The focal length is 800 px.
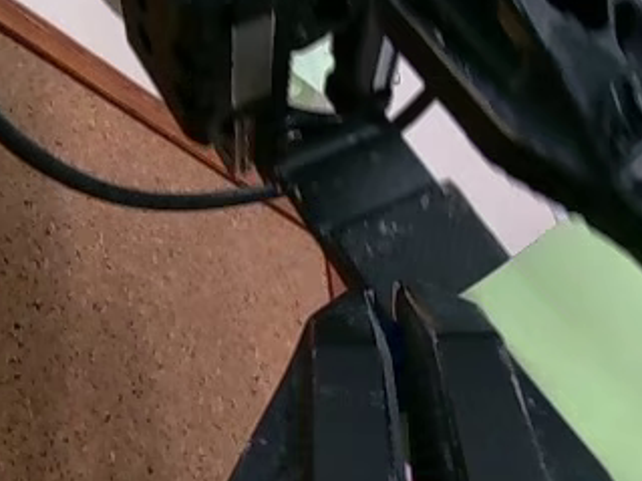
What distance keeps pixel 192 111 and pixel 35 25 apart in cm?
20.8

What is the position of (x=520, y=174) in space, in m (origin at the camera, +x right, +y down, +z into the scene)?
(0.022, -0.007, 0.087)

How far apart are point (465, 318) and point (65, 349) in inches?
7.31

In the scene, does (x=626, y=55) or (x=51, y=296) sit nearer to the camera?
(x=626, y=55)

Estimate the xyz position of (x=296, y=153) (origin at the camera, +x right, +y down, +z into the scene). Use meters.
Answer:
(-0.005, -0.016, 0.147)

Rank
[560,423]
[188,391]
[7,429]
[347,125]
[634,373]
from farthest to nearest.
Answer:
1. [188,391]
2. [7,429]
3. [347,125]
4. [634,373]
5. [560,423]

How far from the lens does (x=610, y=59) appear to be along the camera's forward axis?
79 millimetres

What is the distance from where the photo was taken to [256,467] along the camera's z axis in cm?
6.9

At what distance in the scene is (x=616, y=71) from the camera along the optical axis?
0.259 feet

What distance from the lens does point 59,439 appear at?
0.219 meters

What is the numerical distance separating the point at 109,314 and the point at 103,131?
0.083m

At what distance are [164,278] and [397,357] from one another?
0.219 m

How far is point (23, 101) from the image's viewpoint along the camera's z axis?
0.279 metres

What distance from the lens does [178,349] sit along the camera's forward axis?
279mm

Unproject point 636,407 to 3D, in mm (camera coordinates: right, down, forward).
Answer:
(42, 22, 105)

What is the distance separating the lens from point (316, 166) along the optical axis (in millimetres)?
149

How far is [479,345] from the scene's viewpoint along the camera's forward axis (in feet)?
0.251

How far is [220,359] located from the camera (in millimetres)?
296

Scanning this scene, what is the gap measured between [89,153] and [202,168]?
0.063 metres

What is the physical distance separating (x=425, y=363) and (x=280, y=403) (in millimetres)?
15

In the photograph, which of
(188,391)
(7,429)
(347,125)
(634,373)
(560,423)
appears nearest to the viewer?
(560,423)

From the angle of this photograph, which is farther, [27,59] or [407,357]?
[27,59]

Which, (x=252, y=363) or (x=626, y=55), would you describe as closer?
(x=626, y=55)
